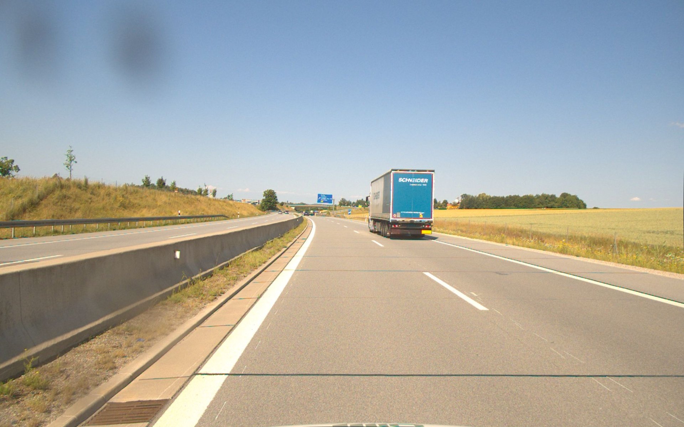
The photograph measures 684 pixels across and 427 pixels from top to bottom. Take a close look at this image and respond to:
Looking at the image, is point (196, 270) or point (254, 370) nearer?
point (254, 370)

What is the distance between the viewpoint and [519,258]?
19.9m

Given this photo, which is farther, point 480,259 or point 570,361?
point 480,259

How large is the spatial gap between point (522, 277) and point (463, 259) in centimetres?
507

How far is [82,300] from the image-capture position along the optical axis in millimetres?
6673

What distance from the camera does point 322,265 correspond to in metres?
16.6

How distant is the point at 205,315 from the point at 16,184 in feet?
150

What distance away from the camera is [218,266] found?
45.8 feet

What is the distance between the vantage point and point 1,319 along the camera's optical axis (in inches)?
200

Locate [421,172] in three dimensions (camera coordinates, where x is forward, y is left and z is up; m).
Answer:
(32.58, -4.16, 2.02)

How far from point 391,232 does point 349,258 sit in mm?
15935

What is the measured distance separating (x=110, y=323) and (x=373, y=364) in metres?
3.40

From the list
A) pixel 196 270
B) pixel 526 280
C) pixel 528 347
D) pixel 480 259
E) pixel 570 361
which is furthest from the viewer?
pixel 480 259

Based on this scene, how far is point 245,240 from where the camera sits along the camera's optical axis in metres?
19.6

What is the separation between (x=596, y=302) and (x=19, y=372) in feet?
28.8

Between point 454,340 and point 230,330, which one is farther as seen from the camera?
point 230,330

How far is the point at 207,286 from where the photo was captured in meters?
11.2

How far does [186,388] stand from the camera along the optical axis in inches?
198

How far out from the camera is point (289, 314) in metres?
8.79

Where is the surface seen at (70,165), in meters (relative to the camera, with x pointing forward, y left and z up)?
(64.90, 31.32, 4.75)

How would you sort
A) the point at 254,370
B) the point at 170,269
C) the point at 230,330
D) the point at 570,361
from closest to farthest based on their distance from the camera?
the point at 254,370, the point at 570,361, the point at 230,330, the point at 170,269

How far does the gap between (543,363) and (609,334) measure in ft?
6.90

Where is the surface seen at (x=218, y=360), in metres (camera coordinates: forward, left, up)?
(6.00, 1.35, -1.50)
